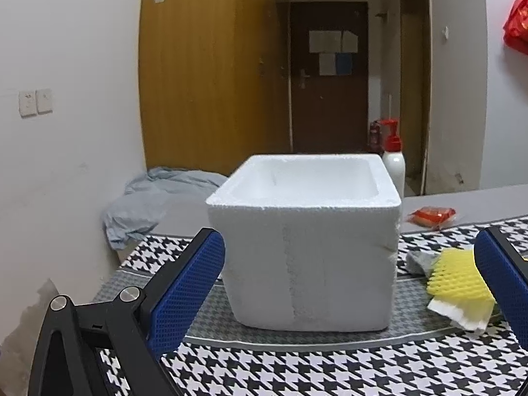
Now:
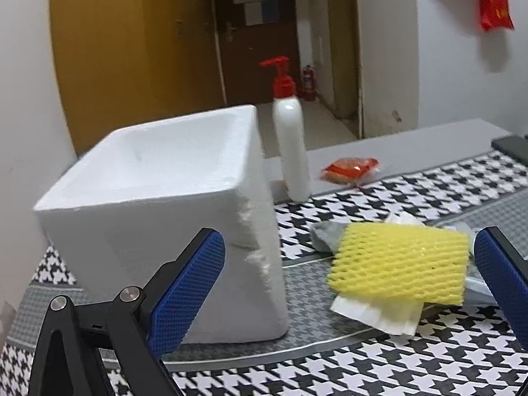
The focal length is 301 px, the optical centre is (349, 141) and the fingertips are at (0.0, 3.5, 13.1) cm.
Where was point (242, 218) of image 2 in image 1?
[395, 227]
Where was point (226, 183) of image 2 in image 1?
[390, 203]
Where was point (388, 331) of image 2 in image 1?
[466, 327]
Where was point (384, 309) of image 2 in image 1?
[465, 310]
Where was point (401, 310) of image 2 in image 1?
[477, 312]
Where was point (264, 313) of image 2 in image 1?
[383, 306]
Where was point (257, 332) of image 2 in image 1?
[368, 322]
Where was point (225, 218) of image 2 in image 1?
[386, 226]
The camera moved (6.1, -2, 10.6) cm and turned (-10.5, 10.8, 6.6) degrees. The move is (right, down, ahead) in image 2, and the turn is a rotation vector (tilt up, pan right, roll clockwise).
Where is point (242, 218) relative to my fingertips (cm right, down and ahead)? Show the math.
Match in image 1: (395, 227)
Lens distortion: too large to triangulate
Depth ≈ 16.5 cm
Right of the camera ≈ -6.3 cm
Down from the camera ≈ 4.6 cm
From the fingertips = (right, down, depth) − fingertips = (-6.3, 4.6, 16.5) − (0.0, 3.5, 13.1) = (-6.3, 1.1, 3.4) cm
Is that point where the fingertips would close? no
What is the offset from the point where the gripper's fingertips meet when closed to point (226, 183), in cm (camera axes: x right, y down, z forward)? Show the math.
Match in image 1: (390, 203)
Lens distortion: too large to triangulate
Depth ≈ 15.7 cm
Right of the camera ≈ -6.8 cm
Down from the camera ≈ 2.4 cm
From the fingertips = (right, down, depth) − fingertips = (-6.8, 2.4, 15.7) − (0.0, 3.5, 13.1) = (-6.8, -1.1, 2.6) cm
Is that point where the fingertips would close? no
